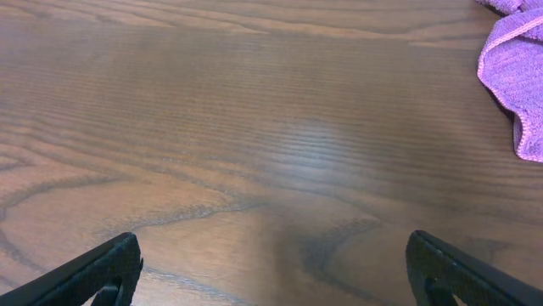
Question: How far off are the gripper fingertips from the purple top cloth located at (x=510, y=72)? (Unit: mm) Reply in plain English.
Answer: Measured at the fingertips, my distance to the purple top cloth located at (x=510, y=72) is 258 millimeters.

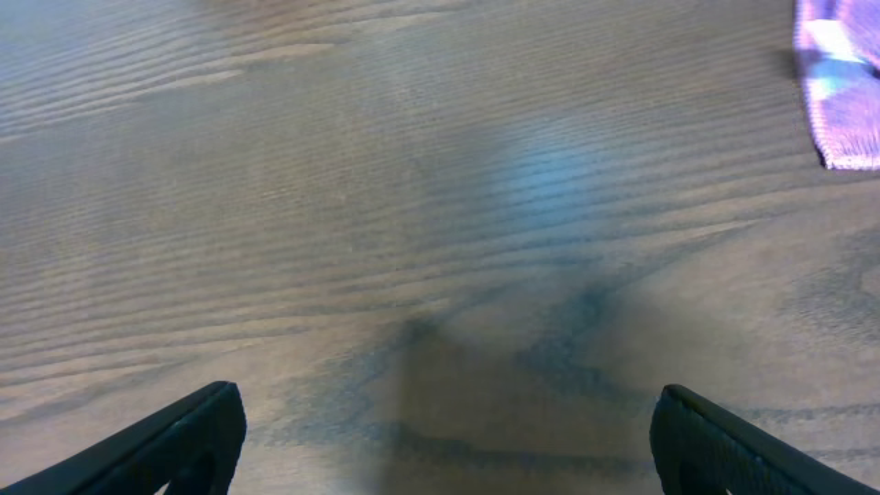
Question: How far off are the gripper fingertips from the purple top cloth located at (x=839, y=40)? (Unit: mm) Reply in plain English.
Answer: Measured at the fingertips, my distance to the purple top cloth located at (x=839, y=40) is 262 millimeters.

